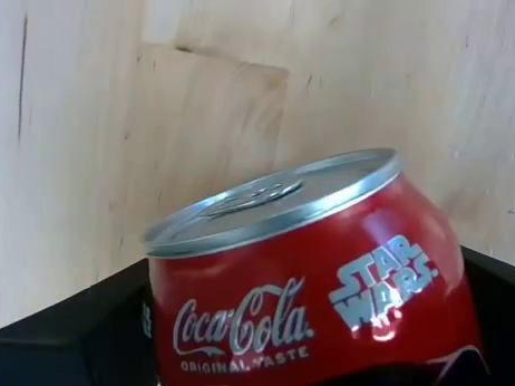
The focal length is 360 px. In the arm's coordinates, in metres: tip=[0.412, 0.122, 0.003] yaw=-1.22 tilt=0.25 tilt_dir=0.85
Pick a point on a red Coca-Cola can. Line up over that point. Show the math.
Red Coca-Cola can: at (310, 279)
Going straight down, the gripper lands at: (323, 259)
Gap right in the image ≈ -0.001 m
Gap up in the image ≈ 0.012 m (as if seen from straight overhead; perspective puts the point's pixel below the landing spot)
Image right, in the arm's axes = (cos(yaw), sin(yaw)) = (cos(-1.22), sin(-1.22)) = (0.344, -0.939)
Image up, in the arm's axes = (-sin(yaw), cos(yaw)) = (0.939, 0.344)
Move = gap right * image right + gap up * image up = -0.001 * (0.344, -0.939) + 0.012 * (0.939, 0.344) = (0.011, 0.005) m
Goal = tip + move = (0.412, 0.122) + (0.011, 0.005) = (0.423, 0.127) m
Length of the move = sqrt(0.011^2 + 0.005^2) = 0.012 m
Already lined up (within 0.02 m)? 0.012 < 0.02, so yes
